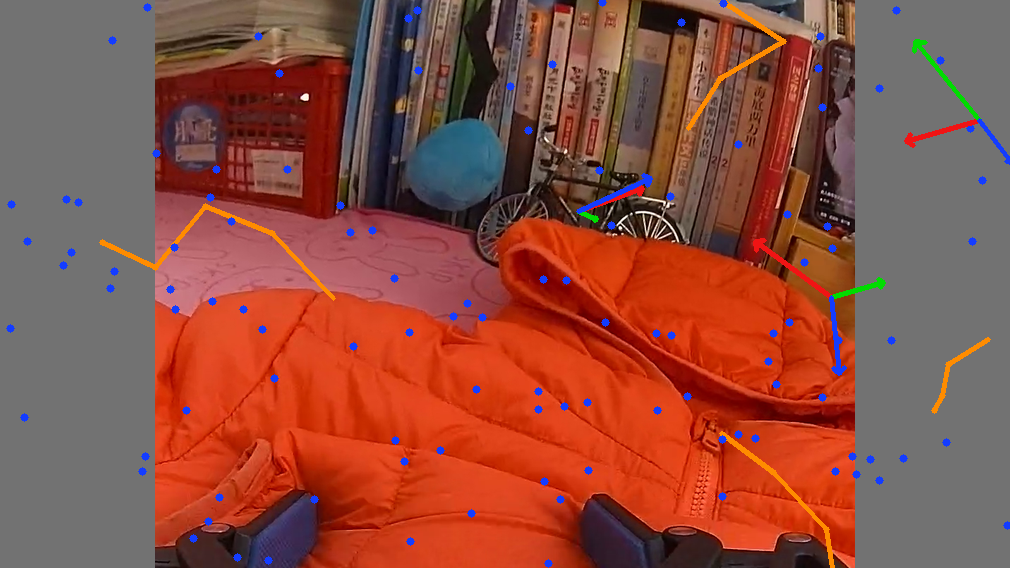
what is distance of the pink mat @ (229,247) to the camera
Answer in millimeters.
351 mm
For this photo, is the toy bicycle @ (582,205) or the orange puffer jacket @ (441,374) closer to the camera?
The orange puffer jacket
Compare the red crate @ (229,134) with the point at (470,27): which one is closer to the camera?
The point at (470,27)
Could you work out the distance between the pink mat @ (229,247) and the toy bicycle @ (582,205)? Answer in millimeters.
277 mm
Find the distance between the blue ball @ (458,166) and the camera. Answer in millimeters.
384 mm
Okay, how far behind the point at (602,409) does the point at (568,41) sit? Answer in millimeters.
209 mm
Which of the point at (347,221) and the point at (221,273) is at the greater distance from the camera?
The point at (347,221)
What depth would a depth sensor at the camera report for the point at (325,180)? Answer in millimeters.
428 mm
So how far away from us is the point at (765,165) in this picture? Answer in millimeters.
352 mm
